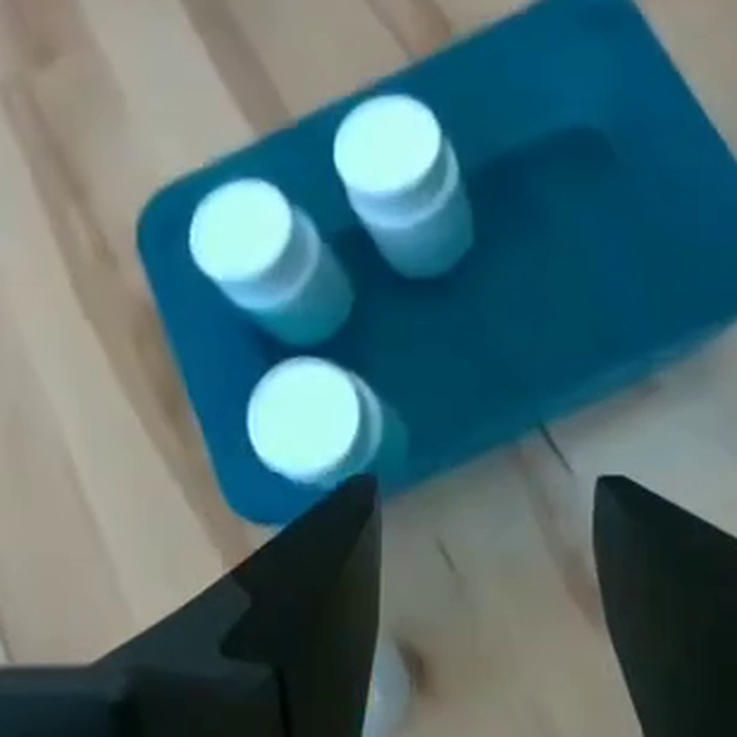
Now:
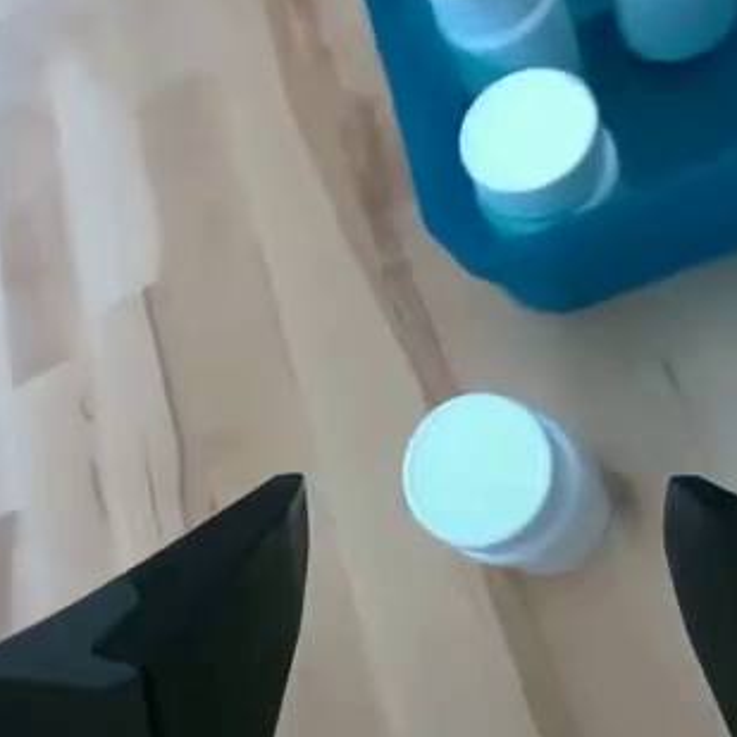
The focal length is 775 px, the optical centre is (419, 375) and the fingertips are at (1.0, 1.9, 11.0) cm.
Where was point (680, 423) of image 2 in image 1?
[457, 596]
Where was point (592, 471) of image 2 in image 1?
[392, 650]
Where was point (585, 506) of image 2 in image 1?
[390, 683]
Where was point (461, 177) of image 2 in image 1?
[250, 436]
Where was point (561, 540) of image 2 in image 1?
[377, 712]
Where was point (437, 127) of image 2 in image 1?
[225, 384]
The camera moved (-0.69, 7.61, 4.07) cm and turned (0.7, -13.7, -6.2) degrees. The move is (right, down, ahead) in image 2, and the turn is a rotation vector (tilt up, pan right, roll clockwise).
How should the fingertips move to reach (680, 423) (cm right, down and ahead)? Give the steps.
In image 1: (457, 596)
Lens distortion: small
Without the rotation = (457, 596) rotated by (-0.7, 13.7, 6.2) degrees = (623, 628)
Shift in y = 628 − 423 = 205 px
Pixels from centre = 628 − 375 = 253 px
Depth = (focal length × move down − pixels from centre × move ahead) / shift = (775 × 7.61 − 253 × 4.07) / 205 = (5897.75 − 1029.71) / 205 = 4868.04 / 205 = 23.7 cm
Right of the camera = (x − centre x) × depth / focal length = (680 − 419) × 23.7 / 775 = 8.0 cm
Down from the camera = (y − centre y) × depth / focal length = (423 − 375) × 23.7 / 775 = 1.5 cm
From the fingertips = (right, down, depth) − fingertips = (8.0, 1.5, 23.7) − (1.0, 1.9, 11.0) = (7.0, -0.4, 12.7) cm
If I closed now, would that point be between the fingertips? no
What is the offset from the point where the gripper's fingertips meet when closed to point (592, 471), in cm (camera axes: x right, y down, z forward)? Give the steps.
In image 1: (392, 650)
Lens distortion: small
Without the rotation = (392, 650) rotated by (-0.7, 13.7, 6.2) degrees = (548, 671)
Shift in y = 671 − 471 = 200 px
Pixels from centre = 671 − 375 = 296 px
Depth = (focal length × move down − pixels from centre × move ahead) / shift = (775 × 7.61 − 296 × 4.07) / 200 = (5897.75 − 1204.72) / 200 = 4693.03 / 200 = 23.5 cm
Right of the camera = (x − centre x) × depth / focal length = (592 − 419) × 23.5 / 775 = 5.2 cm
Down from the camera = (y − centre y) × depth / focal length = (471 − 375) × 23.5 / 775 = 2.9 cm
From the fingertips = (right, down, depth) − fingertips = (5.2, 2.9, 23.5) − (1.0, 1.9, 11.0) = (4.2, 1.0, 12.5) cm
If I closed now, would that point be between the fingertips? no
